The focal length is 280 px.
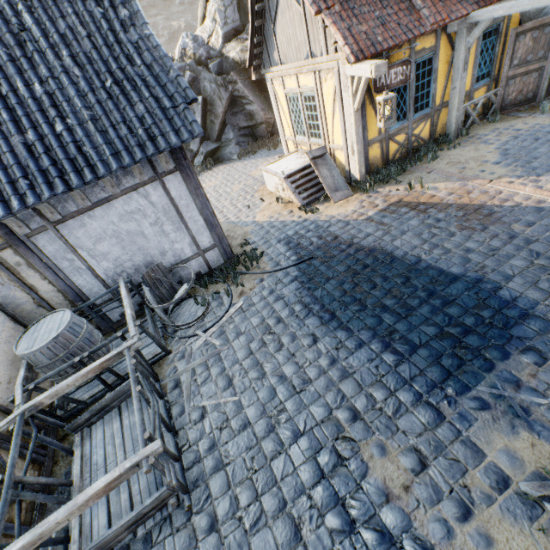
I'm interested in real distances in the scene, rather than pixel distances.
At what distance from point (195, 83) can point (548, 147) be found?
44.5ft

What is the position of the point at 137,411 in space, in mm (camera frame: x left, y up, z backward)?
(1572, -1553, -3135)

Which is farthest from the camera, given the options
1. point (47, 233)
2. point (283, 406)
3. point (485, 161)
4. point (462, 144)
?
point (462, 144)

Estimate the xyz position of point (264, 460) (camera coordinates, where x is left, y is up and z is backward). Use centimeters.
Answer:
(13, -226, -335)

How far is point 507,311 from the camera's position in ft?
12.8

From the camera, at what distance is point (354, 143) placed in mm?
7090

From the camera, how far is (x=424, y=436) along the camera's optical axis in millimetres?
3076

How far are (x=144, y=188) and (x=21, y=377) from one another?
11.6 ft

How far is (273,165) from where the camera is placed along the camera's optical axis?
8984 millimetres

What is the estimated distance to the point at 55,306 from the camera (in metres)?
5.34

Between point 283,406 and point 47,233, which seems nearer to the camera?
point 283,406

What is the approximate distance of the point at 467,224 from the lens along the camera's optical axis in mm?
5441

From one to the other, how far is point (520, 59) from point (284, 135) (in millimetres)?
7089

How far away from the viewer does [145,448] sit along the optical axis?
2738 millimetres

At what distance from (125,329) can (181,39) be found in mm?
15569

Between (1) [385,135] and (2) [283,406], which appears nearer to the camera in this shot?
(2) [283,406]

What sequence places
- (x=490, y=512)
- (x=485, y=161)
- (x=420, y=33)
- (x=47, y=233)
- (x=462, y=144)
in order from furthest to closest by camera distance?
(x=462, y=144) > (x=485, y=161) > (x=420, y=33) > (x=47, y=233) > (x=490, y=512)

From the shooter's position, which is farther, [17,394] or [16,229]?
[16,229]

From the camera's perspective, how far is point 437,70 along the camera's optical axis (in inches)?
284

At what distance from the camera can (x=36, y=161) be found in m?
3.81

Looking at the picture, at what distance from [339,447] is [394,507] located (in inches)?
28.1

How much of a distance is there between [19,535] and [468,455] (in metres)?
4.62

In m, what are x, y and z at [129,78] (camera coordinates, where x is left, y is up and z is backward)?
(2.22, 2.99, -4.19)
